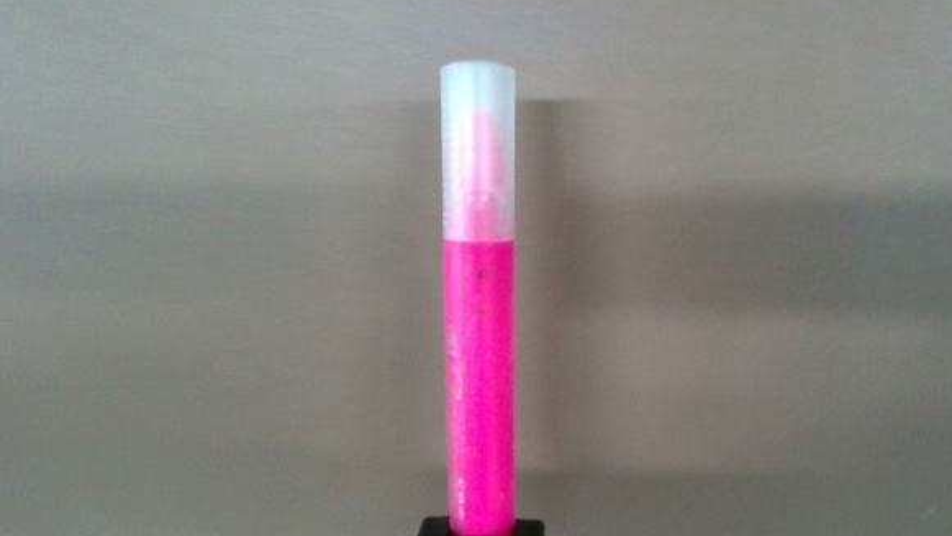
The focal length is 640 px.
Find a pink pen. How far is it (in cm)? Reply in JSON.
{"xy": [476, 87], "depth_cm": 12.3}
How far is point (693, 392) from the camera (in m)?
0.170
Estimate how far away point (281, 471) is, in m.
0.194
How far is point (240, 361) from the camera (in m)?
0.184
